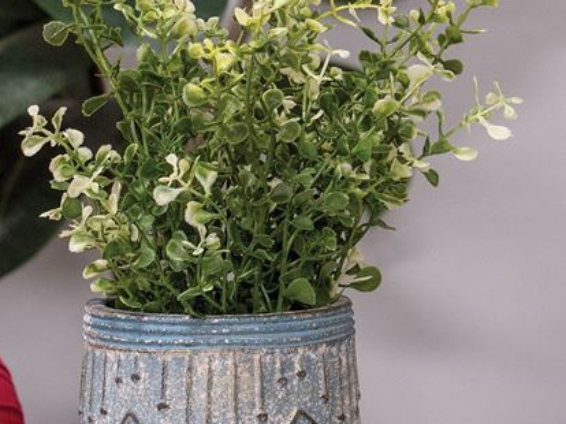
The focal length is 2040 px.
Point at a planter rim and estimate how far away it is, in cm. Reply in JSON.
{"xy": [215, 327], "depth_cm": 87.9}
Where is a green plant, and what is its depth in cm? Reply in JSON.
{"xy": [248, 118], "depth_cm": 87.6}
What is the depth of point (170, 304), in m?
0.906
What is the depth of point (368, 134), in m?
0.888
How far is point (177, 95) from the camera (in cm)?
88.6
